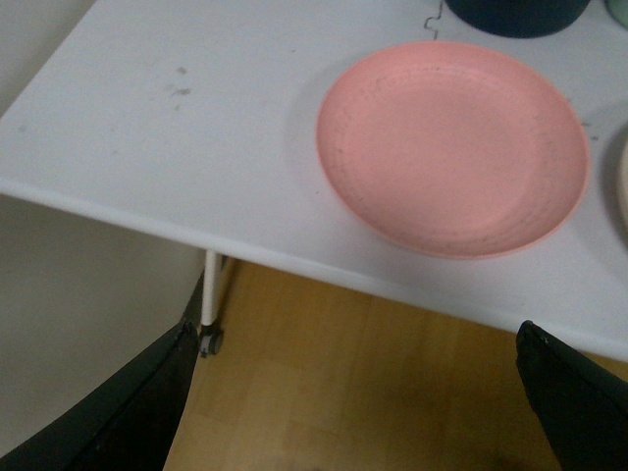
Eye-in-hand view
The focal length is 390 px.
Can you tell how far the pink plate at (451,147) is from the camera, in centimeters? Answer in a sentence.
The camera sees the pink plate at (451,147) at a depth of 35.8 centimeters.
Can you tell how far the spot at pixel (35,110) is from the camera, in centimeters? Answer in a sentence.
The camera sees the spot at pixel (35,110) at a depth of 38.9 centimeters.
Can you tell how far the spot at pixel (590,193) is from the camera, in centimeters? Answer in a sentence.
The camera sees the spot at pixel (590,193) at a depth of 33.3 centimeters.
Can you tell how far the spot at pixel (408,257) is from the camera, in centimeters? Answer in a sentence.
The camera sees the spot at pixel (408,257) at a depth of 31.1 centimeters.
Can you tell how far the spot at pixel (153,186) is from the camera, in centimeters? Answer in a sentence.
The camera sees the spot at pixel (153,186) at a depth of 34.6 centimeters.
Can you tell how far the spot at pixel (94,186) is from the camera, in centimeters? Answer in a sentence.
The camera sees the spot at pixel (94,186) at a depth of 34.6 centimeters.
